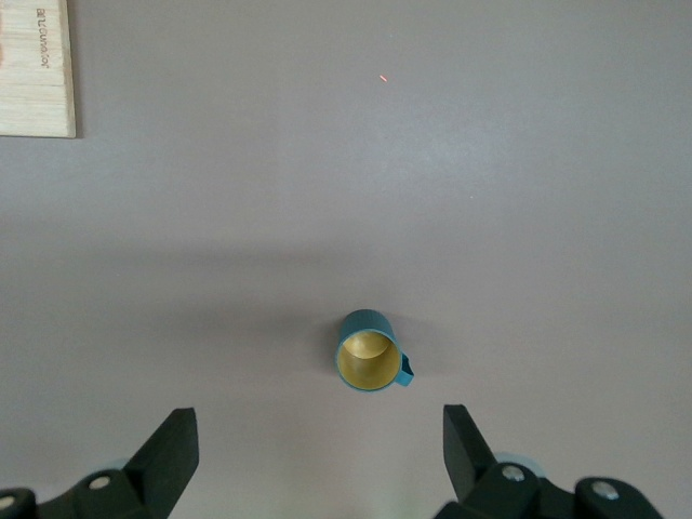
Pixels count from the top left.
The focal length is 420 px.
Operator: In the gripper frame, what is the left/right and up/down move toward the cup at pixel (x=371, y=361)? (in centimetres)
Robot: right 4.7 / down 13.2
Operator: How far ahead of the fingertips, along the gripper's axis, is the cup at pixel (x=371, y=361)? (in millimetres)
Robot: 418
